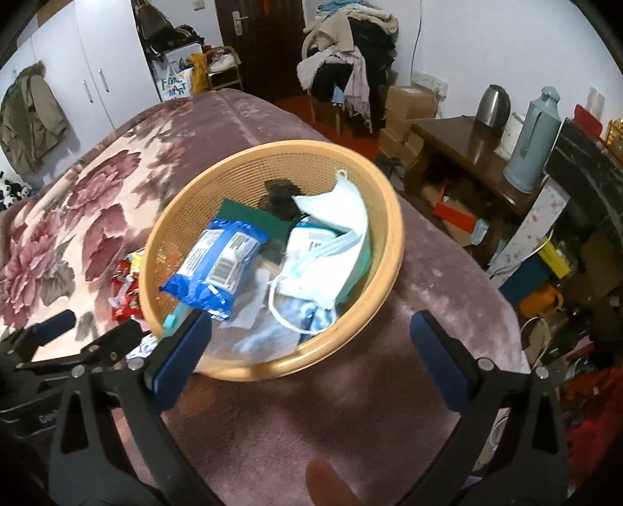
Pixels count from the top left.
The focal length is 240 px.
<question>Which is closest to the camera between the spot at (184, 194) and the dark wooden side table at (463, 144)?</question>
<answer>The spot at (184, 194).</answer>
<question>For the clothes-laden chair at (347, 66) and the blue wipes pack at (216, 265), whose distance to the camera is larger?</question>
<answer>The clothes-laden chair.</answer>
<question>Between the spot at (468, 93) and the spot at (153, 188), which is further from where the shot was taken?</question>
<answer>The spot at (468, 93).</answer>
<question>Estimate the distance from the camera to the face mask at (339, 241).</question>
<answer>21.1 cm.</answer>
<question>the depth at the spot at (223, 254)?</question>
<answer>21.9 cm.</answer>
